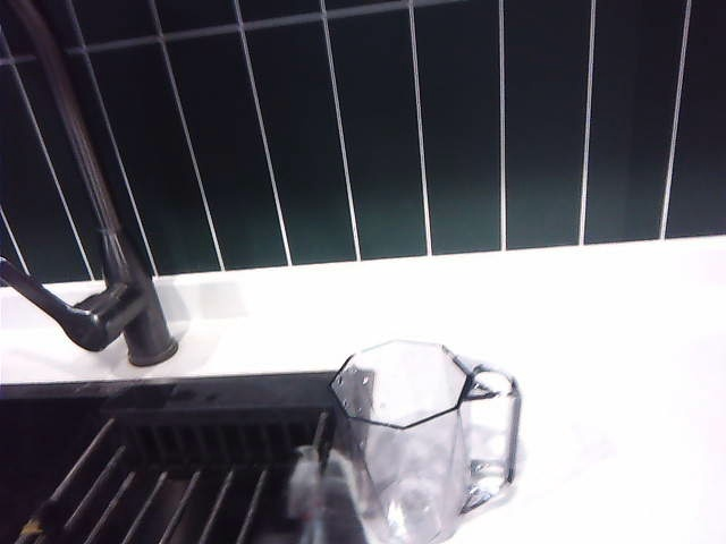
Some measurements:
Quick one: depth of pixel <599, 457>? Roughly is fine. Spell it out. Thirty-five centimetres.
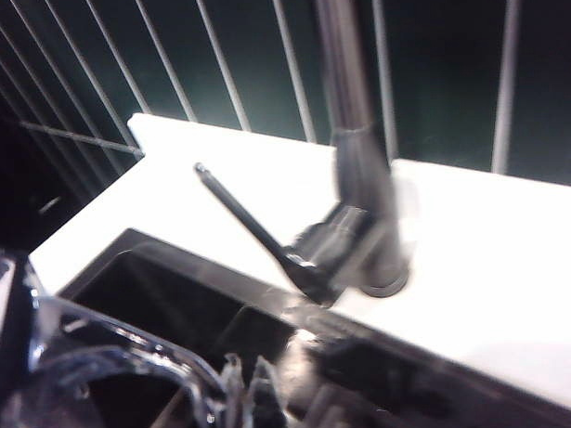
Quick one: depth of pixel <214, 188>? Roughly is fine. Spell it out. Twenty-four centimetres.
